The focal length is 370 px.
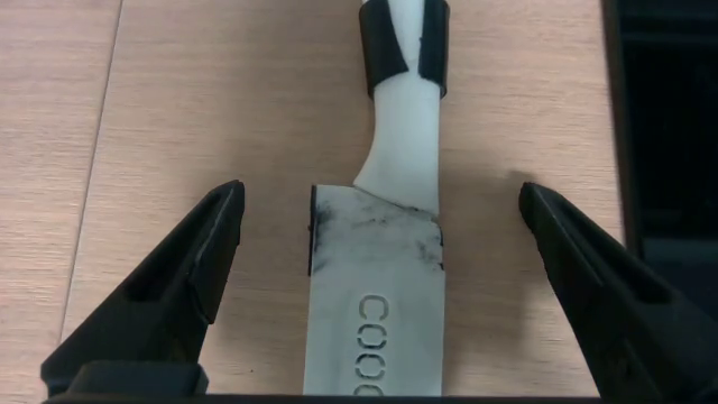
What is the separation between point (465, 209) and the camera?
146mm

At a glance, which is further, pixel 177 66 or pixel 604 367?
pixel 177 66

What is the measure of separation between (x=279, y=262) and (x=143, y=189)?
0.069 m

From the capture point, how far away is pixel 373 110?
0.153m

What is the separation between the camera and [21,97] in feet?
0.533

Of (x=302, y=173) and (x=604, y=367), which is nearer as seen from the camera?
(x=604, y=367)

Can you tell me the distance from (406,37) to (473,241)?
82 mm

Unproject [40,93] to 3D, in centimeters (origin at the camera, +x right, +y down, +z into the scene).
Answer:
(-14.1, -4.8, 16.2)

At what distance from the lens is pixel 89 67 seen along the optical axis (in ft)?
0.526

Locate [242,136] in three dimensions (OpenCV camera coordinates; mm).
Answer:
(-49, -28, 156)

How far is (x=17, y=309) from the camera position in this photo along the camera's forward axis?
14.9 cm

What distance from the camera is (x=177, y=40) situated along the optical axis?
0.160 metres

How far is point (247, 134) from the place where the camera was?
0.511 feet

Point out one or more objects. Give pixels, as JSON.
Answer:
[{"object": "knife", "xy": [386, 258]}]

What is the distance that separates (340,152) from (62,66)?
0.131 m

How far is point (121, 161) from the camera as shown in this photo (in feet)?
0.520

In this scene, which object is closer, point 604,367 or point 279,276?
point 604,367

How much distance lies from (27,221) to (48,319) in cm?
4.4
